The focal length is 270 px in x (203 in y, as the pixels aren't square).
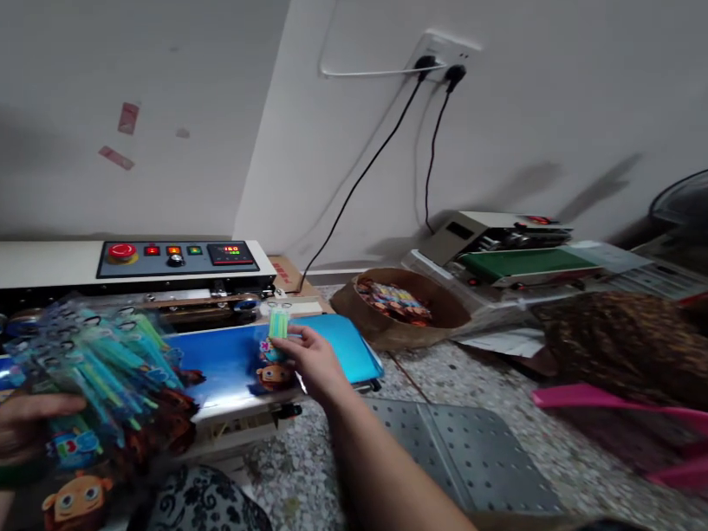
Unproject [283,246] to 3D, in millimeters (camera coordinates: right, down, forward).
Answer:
(-249, -89, 951)

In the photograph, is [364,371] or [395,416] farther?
[395,416]

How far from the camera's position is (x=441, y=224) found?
124.5 cm

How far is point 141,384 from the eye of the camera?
18.3 centimetres

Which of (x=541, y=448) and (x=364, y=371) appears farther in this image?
(x=541, y=448)

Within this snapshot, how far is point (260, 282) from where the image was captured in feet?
1.55

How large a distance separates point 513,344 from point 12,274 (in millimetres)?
1506

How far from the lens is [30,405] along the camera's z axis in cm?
13.2

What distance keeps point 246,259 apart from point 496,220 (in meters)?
1.03

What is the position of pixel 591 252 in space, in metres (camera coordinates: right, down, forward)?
(0.863, -0.075, 1.468)

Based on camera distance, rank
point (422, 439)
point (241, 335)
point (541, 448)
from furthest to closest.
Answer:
point (541, 448) > point (422, 439) > point (241, 335)

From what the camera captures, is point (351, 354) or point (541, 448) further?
point (541, 448)

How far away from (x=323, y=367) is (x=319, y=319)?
0.714ft

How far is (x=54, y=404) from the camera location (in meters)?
0.14

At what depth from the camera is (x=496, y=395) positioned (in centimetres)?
121.6

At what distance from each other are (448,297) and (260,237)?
774 mm

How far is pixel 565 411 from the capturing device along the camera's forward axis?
1268 mm

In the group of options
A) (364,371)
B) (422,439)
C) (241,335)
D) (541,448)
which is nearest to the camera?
(241,335)

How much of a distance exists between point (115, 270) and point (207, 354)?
0.750ft

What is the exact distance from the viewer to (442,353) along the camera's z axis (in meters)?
1.28

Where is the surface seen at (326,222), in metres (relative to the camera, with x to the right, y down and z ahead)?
(-0.098, -0.200, 0.965)

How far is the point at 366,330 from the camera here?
1036mm

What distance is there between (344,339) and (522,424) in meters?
0.95
